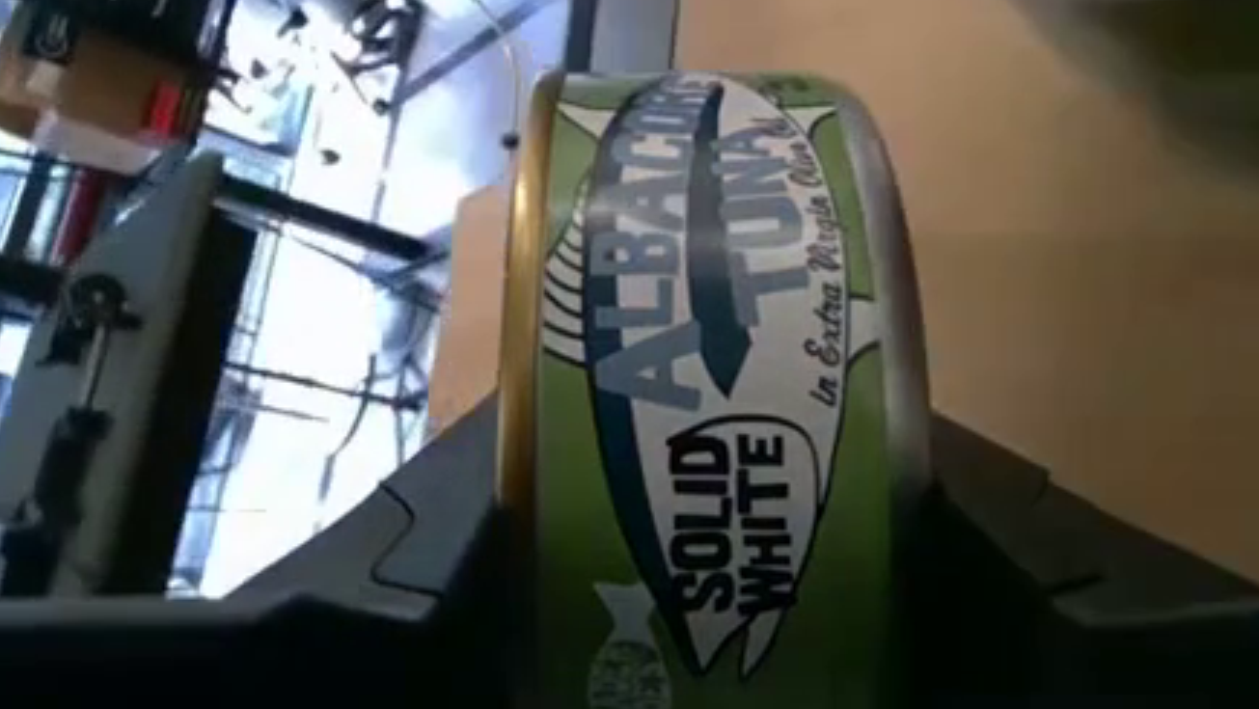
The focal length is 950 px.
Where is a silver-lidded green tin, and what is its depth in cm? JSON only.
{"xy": [716, 470], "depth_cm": 7.5}
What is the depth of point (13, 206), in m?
2.676
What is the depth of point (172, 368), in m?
0.683
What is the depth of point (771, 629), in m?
0.074
